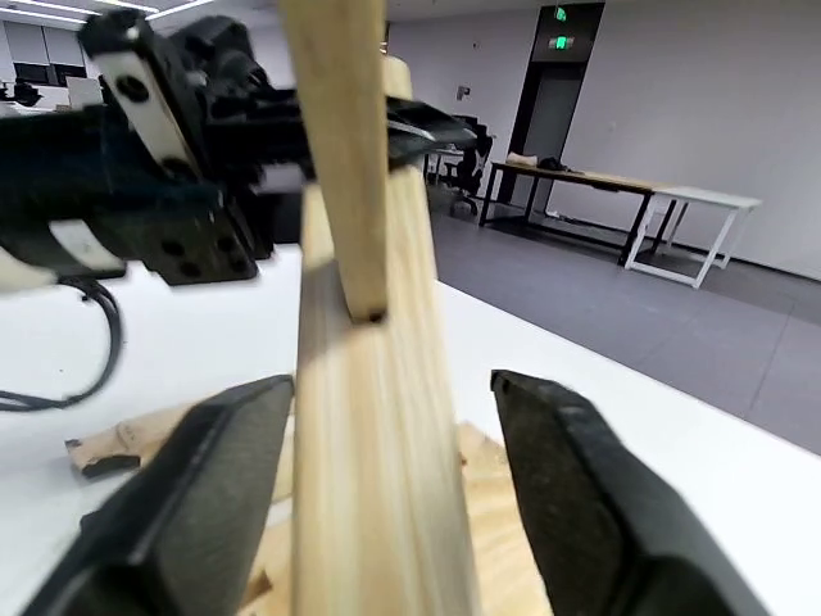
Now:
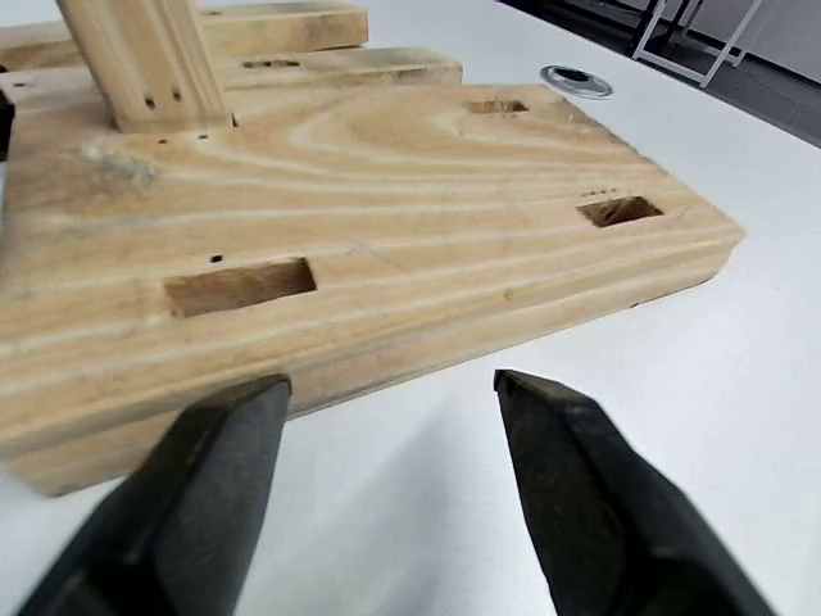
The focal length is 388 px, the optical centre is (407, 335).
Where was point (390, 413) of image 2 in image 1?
out of view
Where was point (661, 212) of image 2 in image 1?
hidden
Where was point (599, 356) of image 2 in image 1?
out of view
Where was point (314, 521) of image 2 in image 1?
out of view
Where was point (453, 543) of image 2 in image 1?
out of view
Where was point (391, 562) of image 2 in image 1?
out of view
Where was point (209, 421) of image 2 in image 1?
on the gripper
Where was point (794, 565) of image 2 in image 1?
out of view
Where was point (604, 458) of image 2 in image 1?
on the gripper
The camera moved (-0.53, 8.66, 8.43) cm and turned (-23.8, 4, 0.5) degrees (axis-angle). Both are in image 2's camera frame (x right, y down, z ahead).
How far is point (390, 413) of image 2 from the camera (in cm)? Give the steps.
Match in image 1: out of view, so can't triangulate
Depth by eye ≈ 12.8 cm
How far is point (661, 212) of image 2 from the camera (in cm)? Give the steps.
Match in image 1: hidden, so can't triangulate
Depth by eye ≈ 16.9 cm
